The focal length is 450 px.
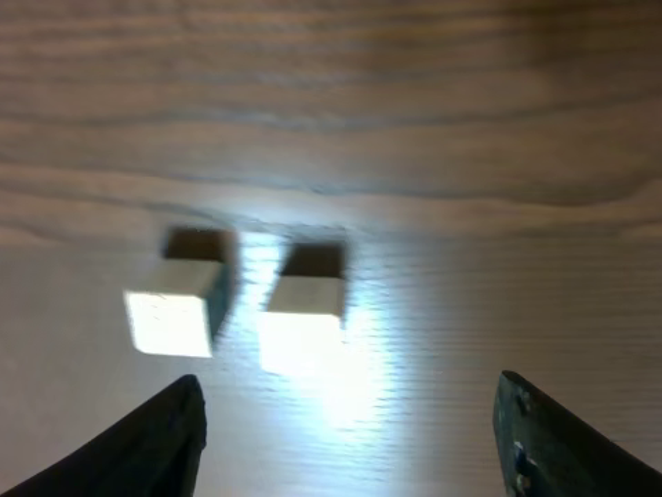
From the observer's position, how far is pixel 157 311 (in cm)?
17.8

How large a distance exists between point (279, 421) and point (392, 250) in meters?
0.115

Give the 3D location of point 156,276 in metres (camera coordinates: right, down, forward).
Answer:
(-0.072, 0.012, 0.188)

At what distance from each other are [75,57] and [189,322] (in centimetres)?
11.0

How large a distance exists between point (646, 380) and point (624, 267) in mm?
64

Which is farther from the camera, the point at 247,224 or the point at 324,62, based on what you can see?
the point at 247,224

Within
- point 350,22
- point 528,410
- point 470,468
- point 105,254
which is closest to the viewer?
point 528,410

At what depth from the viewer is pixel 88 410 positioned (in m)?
0.246

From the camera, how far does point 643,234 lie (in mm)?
178

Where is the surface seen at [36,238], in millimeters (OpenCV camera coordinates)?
(-133, -5, 204)

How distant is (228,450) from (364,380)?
0.301 ft

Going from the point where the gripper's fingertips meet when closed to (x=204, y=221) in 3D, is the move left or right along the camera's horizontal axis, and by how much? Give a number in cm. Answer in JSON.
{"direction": "left", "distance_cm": 5.6}

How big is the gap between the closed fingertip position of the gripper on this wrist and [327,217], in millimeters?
104

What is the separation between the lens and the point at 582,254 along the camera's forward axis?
0.184m

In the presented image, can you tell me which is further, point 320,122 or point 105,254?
point 105,254

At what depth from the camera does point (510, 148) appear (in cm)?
16.9

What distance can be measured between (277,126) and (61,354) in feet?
0.542

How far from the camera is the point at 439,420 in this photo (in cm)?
22.7

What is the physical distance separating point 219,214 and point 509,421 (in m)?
0.141

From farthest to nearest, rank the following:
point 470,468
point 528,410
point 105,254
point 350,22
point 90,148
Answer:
point 470,468, point 105,254, point 90,148, point 350,22, point 528,410

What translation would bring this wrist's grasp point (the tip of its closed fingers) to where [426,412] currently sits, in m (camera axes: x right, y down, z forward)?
(0.047, 0.048, 0.131)

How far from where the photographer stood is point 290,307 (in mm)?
178

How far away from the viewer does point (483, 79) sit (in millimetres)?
160

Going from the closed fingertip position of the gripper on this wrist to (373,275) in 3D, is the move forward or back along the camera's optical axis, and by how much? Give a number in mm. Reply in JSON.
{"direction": "forward", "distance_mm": 102}

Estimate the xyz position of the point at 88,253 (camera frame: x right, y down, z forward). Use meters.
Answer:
(-0.110, 0.002, 0.205)

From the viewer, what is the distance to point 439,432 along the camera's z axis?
0.231 meters
